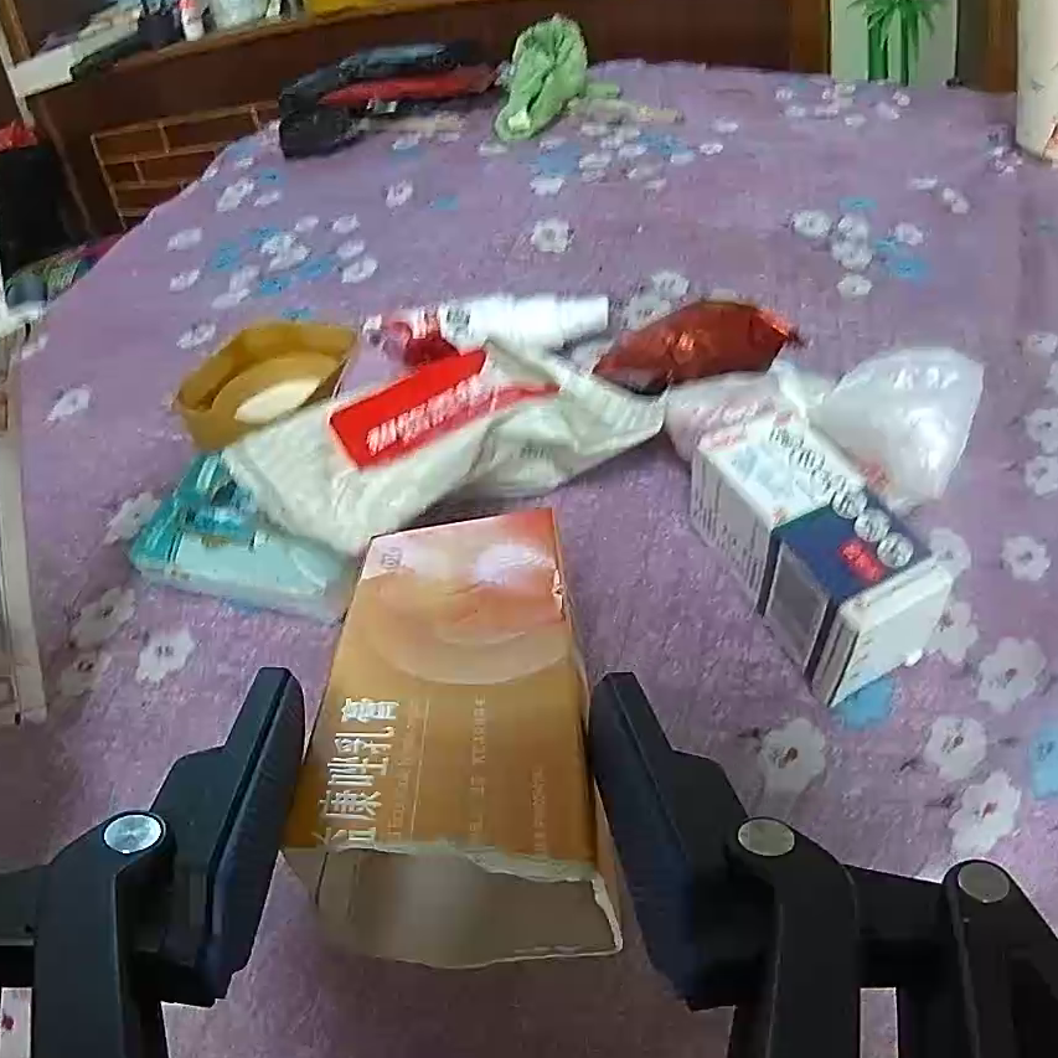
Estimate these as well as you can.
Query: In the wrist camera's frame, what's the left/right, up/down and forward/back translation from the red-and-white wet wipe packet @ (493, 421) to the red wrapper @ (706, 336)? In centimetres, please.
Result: Right by 8.0 cm; up by 3.5 cm; forward by 4.3 cm.
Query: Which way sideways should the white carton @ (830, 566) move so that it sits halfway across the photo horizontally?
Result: Left.
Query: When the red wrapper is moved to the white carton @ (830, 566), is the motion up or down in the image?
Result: Down.
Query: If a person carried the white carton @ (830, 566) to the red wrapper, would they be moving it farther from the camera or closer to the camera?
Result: Farther.
